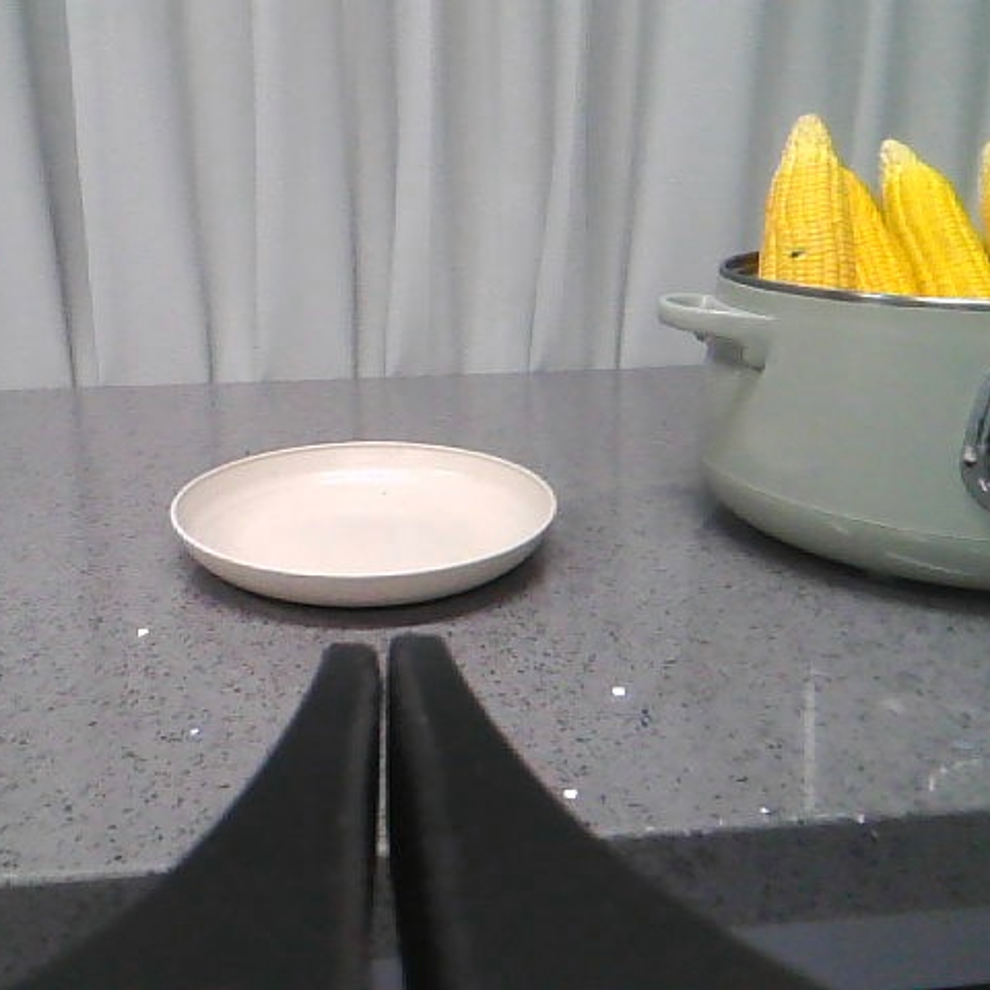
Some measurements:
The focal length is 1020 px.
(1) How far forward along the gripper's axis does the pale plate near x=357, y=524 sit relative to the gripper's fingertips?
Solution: Approximately 39.8 centimetres.
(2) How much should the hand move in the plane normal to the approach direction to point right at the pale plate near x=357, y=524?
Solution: 0.4 centimetres left / 16.7 centimetres down.
